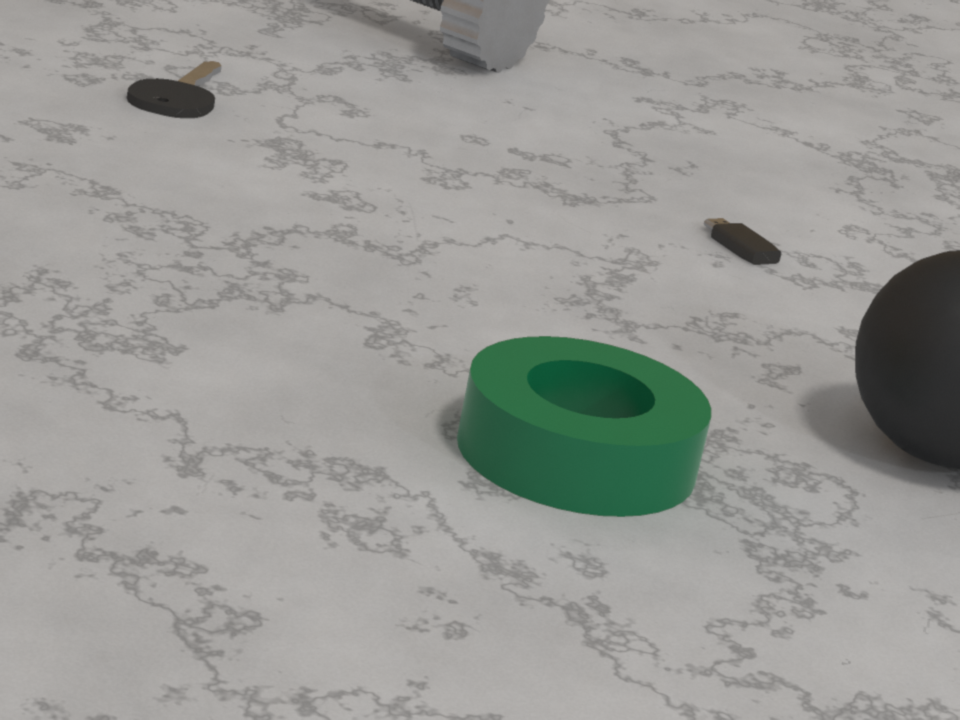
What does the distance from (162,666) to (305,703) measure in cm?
2.9

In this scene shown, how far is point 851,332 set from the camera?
691mm

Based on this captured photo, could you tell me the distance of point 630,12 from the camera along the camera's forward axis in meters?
0.979

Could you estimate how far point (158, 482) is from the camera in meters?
0.531

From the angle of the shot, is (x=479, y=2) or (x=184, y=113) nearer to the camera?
(x=184, y=113)

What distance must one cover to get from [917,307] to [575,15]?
398 millimetres

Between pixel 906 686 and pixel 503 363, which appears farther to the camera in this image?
pixel 503 363

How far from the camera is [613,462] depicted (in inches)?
21.59

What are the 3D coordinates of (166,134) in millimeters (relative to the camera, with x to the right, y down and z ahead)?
(-99, -71, 743)

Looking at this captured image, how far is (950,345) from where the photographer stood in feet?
1.909

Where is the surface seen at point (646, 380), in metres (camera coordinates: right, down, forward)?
(0.041, 0.005, 0.584)

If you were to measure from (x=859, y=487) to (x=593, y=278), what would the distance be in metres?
0.131

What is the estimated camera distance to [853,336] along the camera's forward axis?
0.688m

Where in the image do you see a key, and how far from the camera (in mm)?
[176,93], 770 mm

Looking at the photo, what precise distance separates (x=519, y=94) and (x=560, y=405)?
0.908 ft

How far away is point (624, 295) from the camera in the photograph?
68.6 cm

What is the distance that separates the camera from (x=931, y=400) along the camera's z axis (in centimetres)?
58.6

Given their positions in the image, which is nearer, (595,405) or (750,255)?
(595,405)
